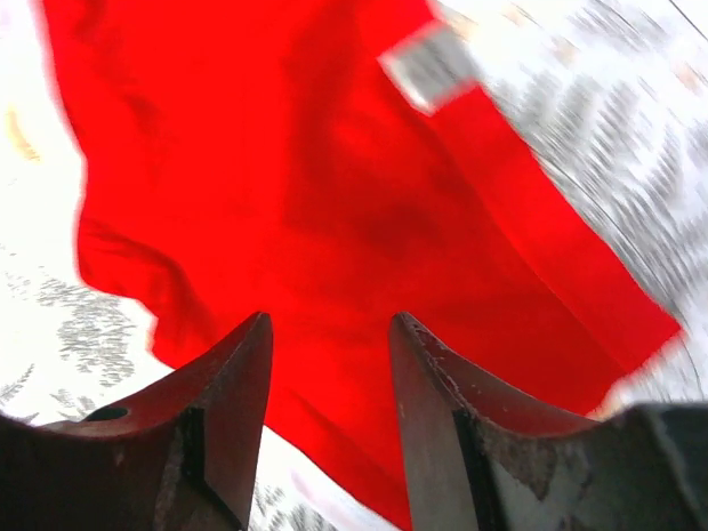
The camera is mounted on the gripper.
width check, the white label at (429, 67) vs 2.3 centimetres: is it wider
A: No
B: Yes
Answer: B
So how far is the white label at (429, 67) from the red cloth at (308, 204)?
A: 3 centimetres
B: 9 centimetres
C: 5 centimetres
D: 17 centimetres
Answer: B
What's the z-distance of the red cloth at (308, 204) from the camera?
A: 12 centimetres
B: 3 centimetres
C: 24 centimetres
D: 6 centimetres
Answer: C
